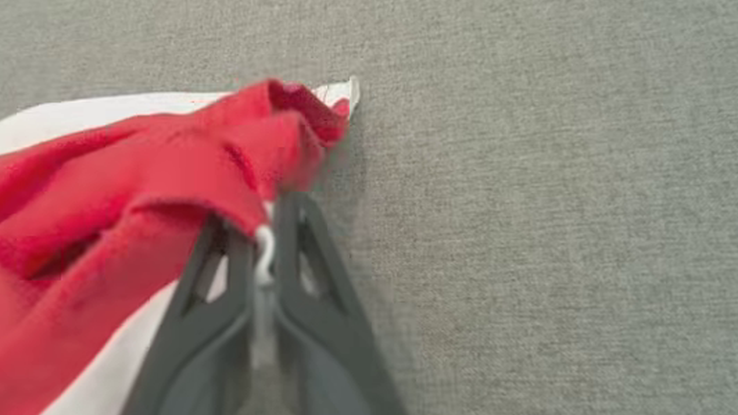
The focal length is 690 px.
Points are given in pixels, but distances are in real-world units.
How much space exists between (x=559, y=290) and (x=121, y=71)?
200mm

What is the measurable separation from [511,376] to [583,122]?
0.297 ft

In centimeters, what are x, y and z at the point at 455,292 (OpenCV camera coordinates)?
(2.5, 2.5, 21.9)

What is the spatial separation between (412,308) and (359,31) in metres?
0.122

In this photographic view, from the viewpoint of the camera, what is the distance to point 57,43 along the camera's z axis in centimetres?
31.2

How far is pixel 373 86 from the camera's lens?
26.4 cm

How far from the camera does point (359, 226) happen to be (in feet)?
0.766

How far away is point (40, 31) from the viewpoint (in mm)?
320

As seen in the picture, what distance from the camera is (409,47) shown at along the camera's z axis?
0.271 m

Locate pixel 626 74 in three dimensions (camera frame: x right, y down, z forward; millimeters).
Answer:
(87, -46, 251)

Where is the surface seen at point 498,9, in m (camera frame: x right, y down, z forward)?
(0.050, -0.078, 0.277)

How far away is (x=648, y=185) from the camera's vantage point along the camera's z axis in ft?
0.753

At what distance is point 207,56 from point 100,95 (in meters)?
0.051

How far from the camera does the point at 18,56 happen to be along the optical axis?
31.1 centimetres

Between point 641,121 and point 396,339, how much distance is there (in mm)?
109

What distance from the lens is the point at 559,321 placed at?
211mm

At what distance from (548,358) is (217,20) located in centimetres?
19.6

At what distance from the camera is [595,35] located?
0.263 metres
